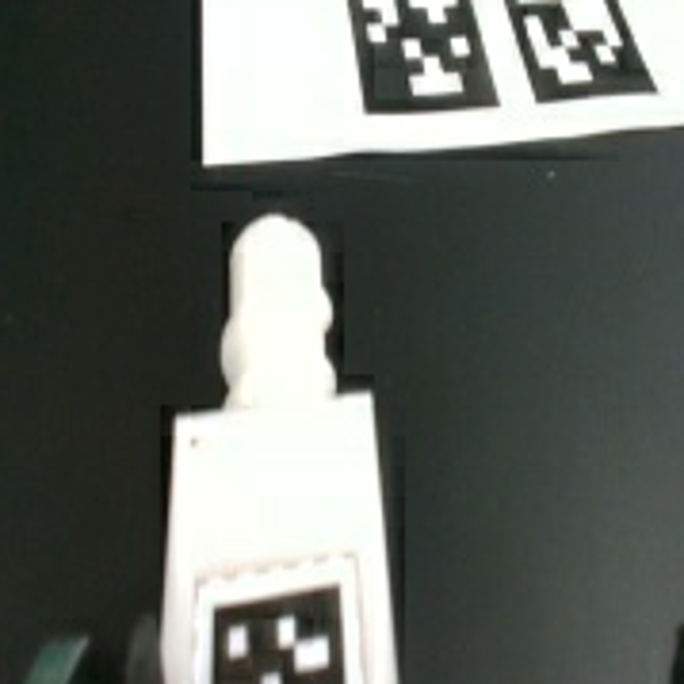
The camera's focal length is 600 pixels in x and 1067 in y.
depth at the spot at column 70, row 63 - 8.0 inches.
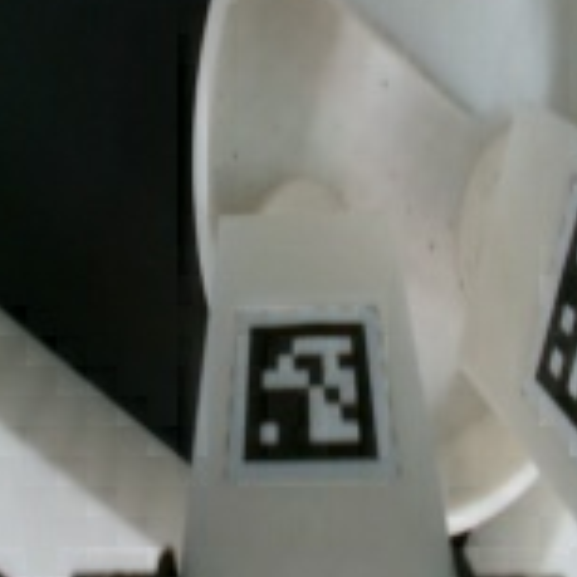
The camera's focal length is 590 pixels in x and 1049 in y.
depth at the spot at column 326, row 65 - 5.9 inches.
